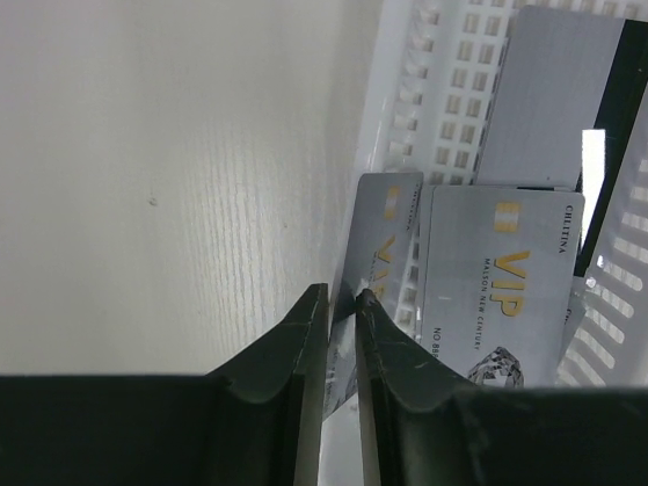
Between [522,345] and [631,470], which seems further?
[522,345]

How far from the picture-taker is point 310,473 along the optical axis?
3.44 inches

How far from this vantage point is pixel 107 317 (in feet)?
0.732

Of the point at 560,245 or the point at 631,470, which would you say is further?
the point at 560,245

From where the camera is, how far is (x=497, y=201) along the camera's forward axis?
167mm

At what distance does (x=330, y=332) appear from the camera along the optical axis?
0.424 feet

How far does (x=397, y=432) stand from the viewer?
1.78 inches

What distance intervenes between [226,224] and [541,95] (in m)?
0.136

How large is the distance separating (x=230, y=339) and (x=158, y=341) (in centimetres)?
3.7

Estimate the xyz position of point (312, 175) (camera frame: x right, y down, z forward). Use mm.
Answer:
(-5, -28, 188)

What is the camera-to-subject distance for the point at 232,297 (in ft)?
0.679

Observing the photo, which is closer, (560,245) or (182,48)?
(560,245)

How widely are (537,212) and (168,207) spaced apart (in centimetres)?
15.4

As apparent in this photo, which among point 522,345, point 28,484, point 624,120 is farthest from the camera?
point 522,345

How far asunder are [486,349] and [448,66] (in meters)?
0.111

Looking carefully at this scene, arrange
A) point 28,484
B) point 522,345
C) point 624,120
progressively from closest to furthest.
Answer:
1. point 28,484
2. point 624,120
3. point 522,345

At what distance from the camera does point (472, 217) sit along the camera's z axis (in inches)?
6.66

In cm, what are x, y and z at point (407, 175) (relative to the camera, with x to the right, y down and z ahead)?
(3.0, -2.4, 15.9)

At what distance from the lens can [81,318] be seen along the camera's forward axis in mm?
226

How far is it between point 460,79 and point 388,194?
0.056 metres

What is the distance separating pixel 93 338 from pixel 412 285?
0.160 metres

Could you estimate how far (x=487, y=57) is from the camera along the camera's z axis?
0.531 feet

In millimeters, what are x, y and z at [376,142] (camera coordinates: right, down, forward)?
(21, -39, 177)
